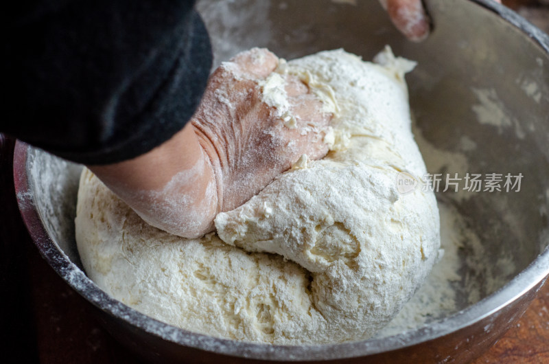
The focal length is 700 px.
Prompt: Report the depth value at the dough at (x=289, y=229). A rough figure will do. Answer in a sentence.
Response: From the viewpoint of this photo, the dough at (x=289, y=229) is 52 centimetres away.

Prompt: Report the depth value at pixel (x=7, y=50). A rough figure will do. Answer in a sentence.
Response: From the viewpoint of this photo, pixel (x=7, y=50) is 35 centimetres away.

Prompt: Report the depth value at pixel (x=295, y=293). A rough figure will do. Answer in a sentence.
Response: From the viewpoint of this photo, pixel (x=295, y=293) is 53 centimetres away.

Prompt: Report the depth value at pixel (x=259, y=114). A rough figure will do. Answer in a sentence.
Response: From the viewpoint of this photo, pixel (x=259, y=114) is 56 centimetres away.

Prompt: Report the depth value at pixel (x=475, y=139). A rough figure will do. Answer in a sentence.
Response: From the viewpoint of this photo, pixel (x=475, y=139) is 72 centimetres away.

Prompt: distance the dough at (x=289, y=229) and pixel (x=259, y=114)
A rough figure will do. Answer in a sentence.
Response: The distance separating the dough at (x=289, y=229) and pixel (x=259, y=114) is roughly 10 centimetres.

